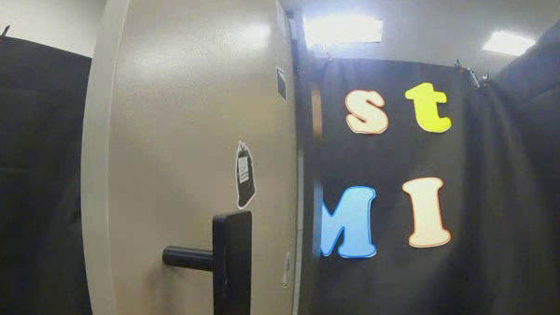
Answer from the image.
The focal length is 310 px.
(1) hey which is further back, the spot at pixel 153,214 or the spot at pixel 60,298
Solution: The more distant is the spot at pixel 60,298.
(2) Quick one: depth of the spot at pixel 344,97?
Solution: Its depth is about 120.9 cm.
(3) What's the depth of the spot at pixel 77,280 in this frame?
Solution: About 77.8 cm from the camera.
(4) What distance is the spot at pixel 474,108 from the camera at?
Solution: That's 110.9 cm.
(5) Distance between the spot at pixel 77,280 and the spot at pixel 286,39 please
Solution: Best guess: 105.7 cm.
